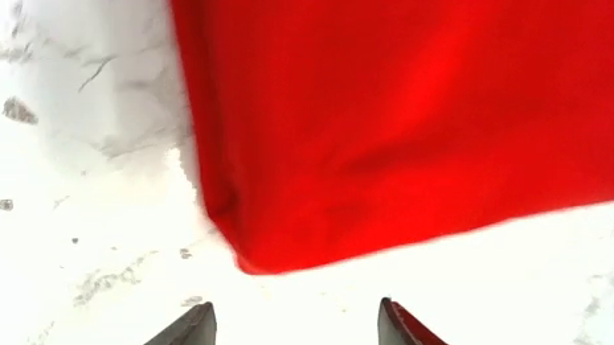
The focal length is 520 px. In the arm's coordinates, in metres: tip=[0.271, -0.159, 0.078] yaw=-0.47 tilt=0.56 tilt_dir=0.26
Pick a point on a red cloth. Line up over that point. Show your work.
Red cloth: pixel (396, 86)
Going straight down, the gripper lands at: (213, 211)
Gap right in the image ≈ 0.069 m
Gap up in the image ≈ 0.047 m
Image right, in the arm's axes = (cos(yaw), sin(yaw)) = (cos(-0.47), sin(-0.47)) = (0.892, -0.453)
Image up, in the arm's axes = (-sin(yaw), cos(yaw)) = (0.453, 0.892)
Move = gap right × image right + gap up × image up = 0.069 × (0.892, -0.453) + 0.047 × (0.453, 0.892) = (0.083, 0.011) m
Goal = tip + move = (0.271, -0.159) + (0.083, 0.011) = (0.354, -0.148) m
Length of the move = √(0.083² + 0.011²) = 0.084 m
Lined up before moving (within 0.02 m)? 0.084 ≥ 0.02, so no
